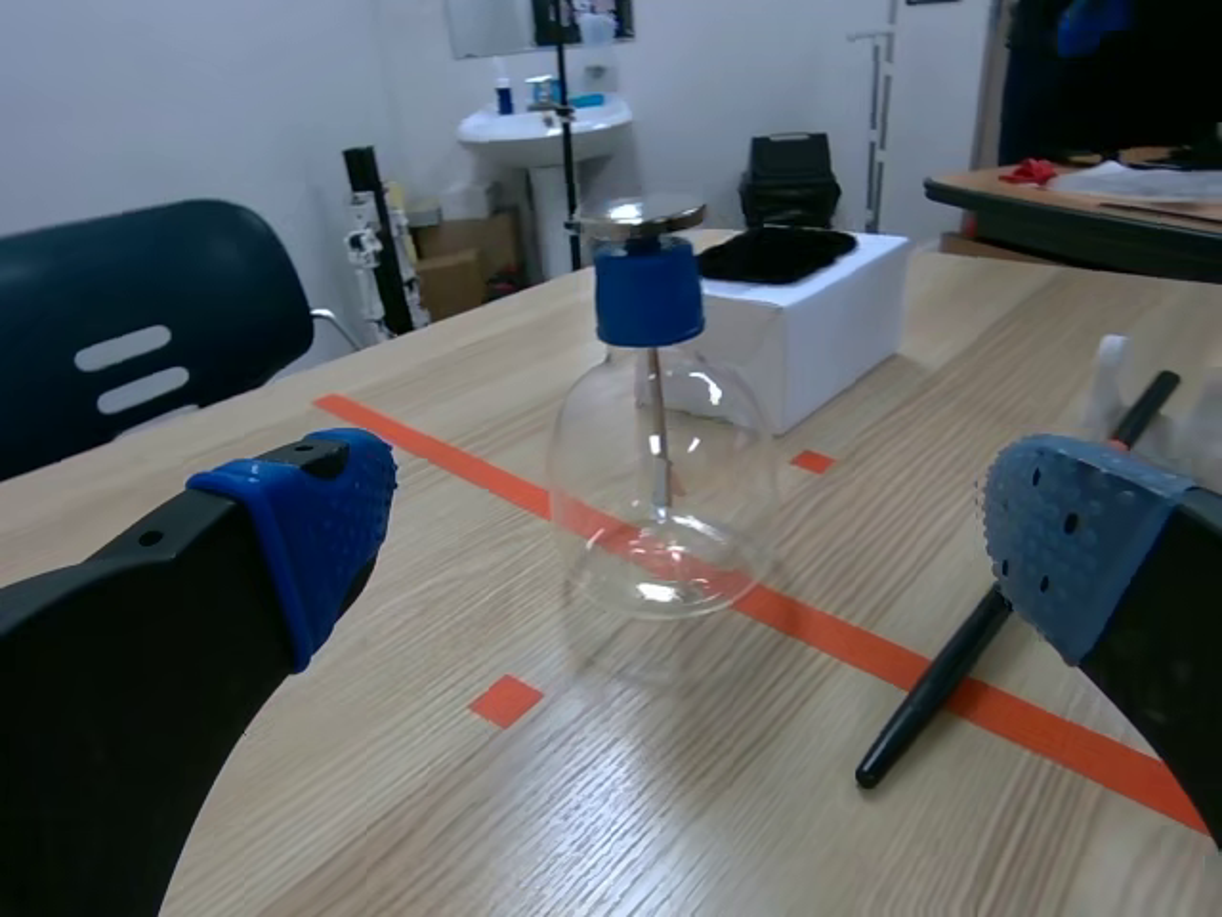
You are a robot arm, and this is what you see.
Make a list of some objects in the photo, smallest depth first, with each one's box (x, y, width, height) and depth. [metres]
- black pen: [855, 371, 325, 418]; 0.258 m
- clear glass bottle: [548, 199, 229, 422]; 0.267 m
- white box: [693, 235, 216, 201]; 0.414 m
- dark blue chair: [0, 201, 313, 279]; 0.882 m
- red cloth: [1001, 159, 57, 28]; 0.928 m
- white sink: [458, 96, 174, 72]; 2.171 m
- black case: [739, 134, 103, 95]; 2.380 m
- cardboard box: [416, 248, 69, 73]; 2.456 m
- blue bottle: [495, 57, 19, 60]; 2.465 m
- white box: [439, 181, 59, 41]; 2.559 m
- cardboard box: [416, 210, 107, 69]; 2.579 m

